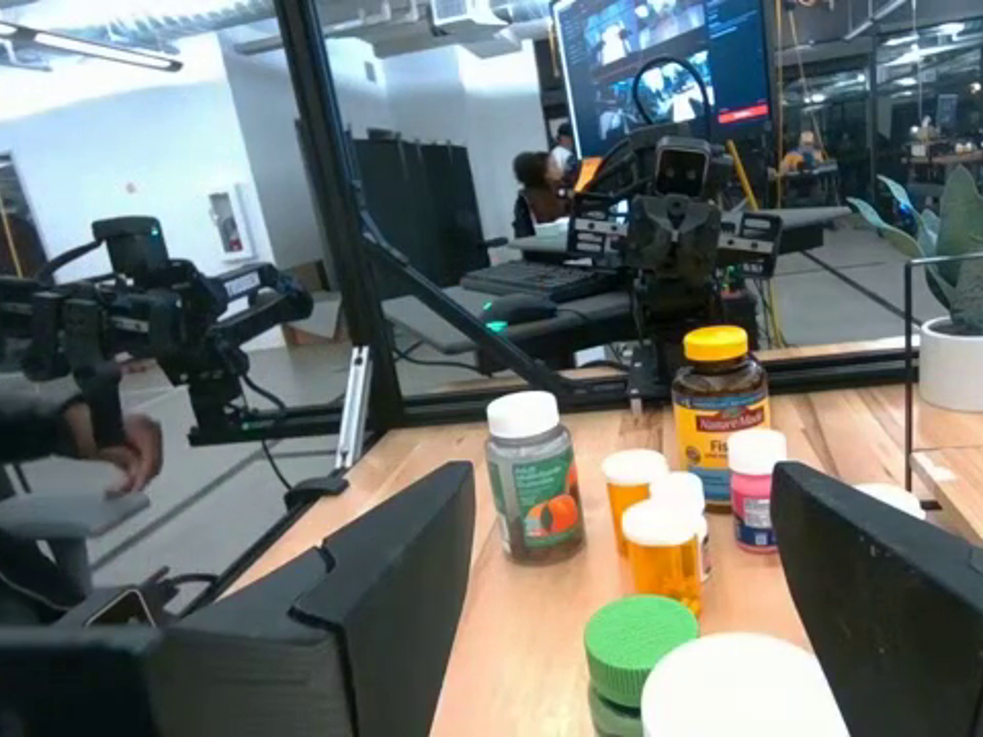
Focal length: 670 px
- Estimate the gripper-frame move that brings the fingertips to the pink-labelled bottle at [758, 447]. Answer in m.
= right 0.11, down 0.14 and forward 0.30
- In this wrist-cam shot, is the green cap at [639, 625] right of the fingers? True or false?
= true
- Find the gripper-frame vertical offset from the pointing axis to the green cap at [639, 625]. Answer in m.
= down 0.13
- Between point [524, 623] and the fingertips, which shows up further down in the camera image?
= point [524, 623]
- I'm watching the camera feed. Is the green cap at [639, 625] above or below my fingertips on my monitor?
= below
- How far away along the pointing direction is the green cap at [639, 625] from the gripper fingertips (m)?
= 0.11
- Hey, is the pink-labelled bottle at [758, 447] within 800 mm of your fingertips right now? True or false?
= true
